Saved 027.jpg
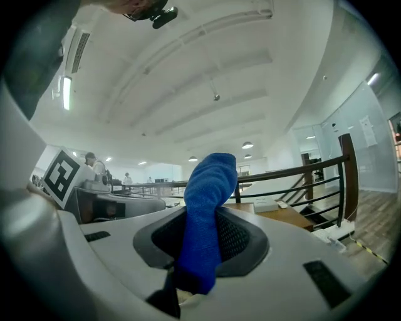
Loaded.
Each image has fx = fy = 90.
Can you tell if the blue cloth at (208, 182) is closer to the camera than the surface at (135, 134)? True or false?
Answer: true
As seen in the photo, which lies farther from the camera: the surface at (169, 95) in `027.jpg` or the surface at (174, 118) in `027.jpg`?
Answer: the surface at (174, 118) in `027.jpg`
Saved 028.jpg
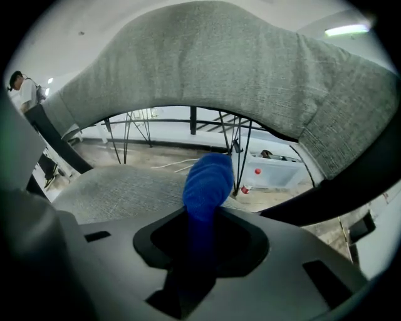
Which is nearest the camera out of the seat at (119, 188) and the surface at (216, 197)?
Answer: the surface at (216, 197)
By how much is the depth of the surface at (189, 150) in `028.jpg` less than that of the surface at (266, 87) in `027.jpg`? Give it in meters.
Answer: 1.41 meters
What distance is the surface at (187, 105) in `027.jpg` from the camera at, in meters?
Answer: 3.12 meters
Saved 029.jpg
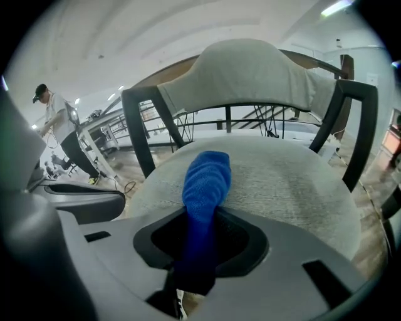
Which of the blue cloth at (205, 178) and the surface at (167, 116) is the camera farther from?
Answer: the surface at (167, 116)
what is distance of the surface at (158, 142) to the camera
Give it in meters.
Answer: 1.40 meters
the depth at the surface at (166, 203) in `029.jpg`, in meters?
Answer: 0.13 meters
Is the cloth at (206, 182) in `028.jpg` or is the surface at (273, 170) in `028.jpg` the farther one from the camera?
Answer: the surface at (273, 170) in `028.jpg`
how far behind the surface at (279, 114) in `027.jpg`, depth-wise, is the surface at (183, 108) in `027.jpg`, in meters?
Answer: 0.89 meters
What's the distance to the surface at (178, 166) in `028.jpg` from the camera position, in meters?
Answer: 0.78 meters
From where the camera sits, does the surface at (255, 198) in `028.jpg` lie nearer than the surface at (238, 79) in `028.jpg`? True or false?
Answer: false
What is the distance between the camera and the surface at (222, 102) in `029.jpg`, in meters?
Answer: 0.32 meters
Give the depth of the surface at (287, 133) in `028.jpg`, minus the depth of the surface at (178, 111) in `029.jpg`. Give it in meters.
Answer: -0.20 meters
